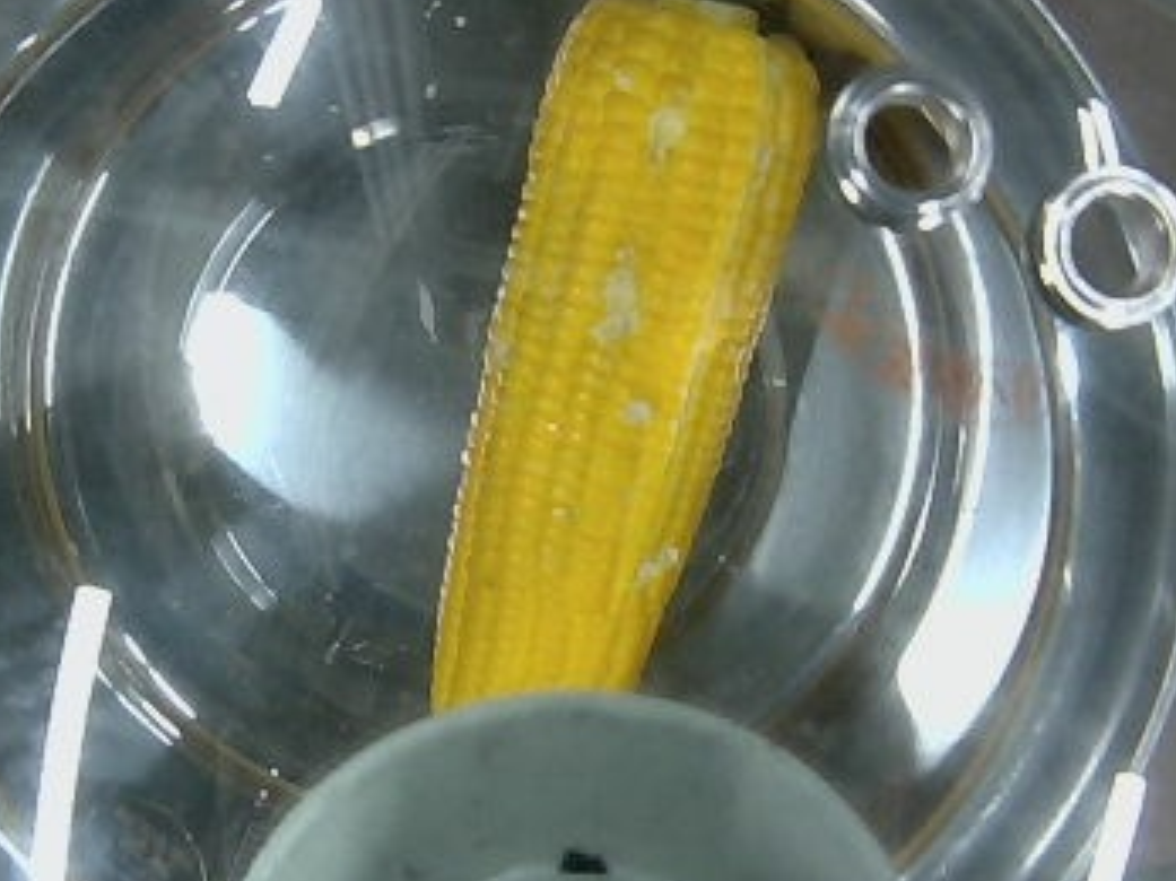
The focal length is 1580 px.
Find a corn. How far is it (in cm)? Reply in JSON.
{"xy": [672, 133], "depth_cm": 27.7}
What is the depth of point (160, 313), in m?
0.286
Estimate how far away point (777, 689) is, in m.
0.309
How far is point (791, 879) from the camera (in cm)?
14.9
